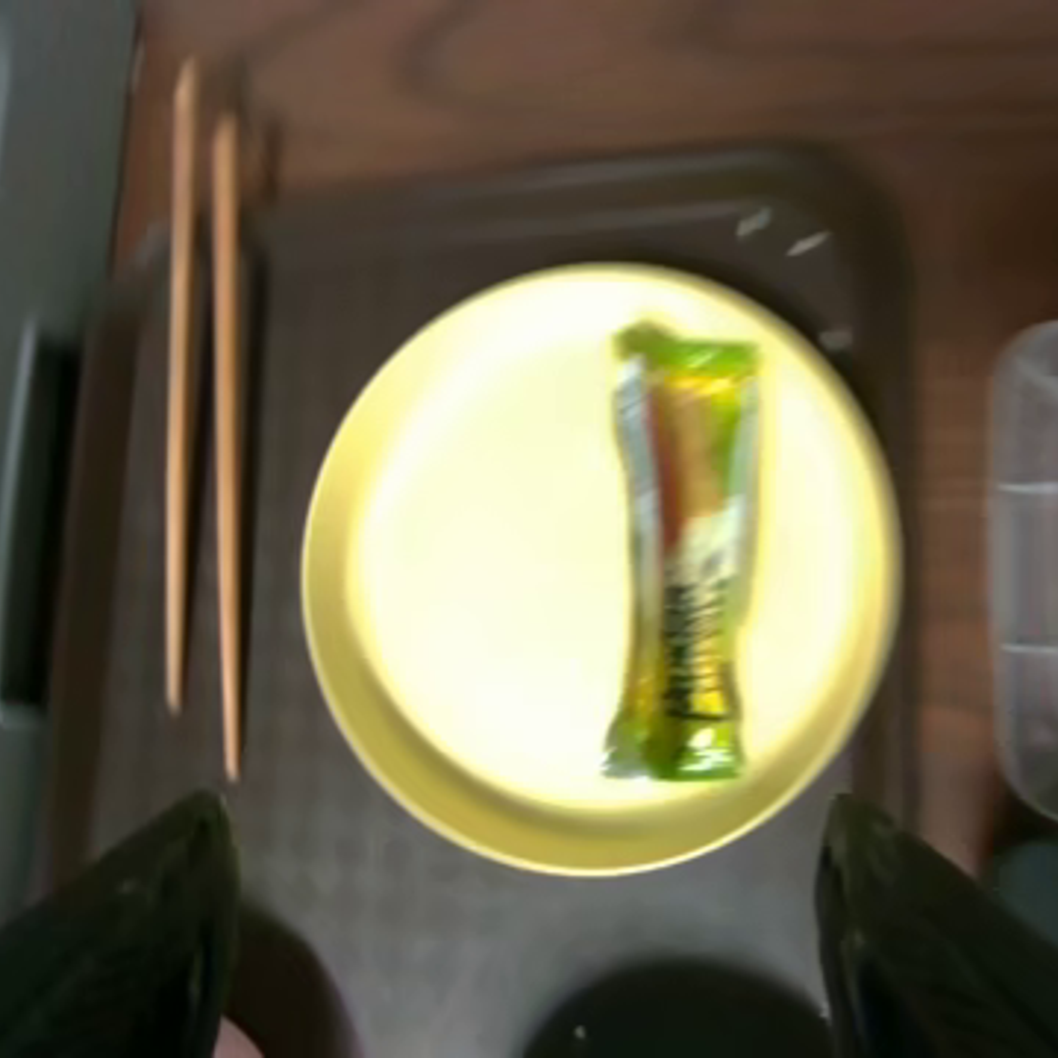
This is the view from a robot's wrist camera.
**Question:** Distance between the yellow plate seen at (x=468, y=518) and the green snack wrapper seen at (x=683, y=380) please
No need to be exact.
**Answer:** Close to 0.09 meters.

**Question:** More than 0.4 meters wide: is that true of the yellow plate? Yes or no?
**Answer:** No.

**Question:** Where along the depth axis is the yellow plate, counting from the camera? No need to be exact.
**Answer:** 0.32 meters from the camera.

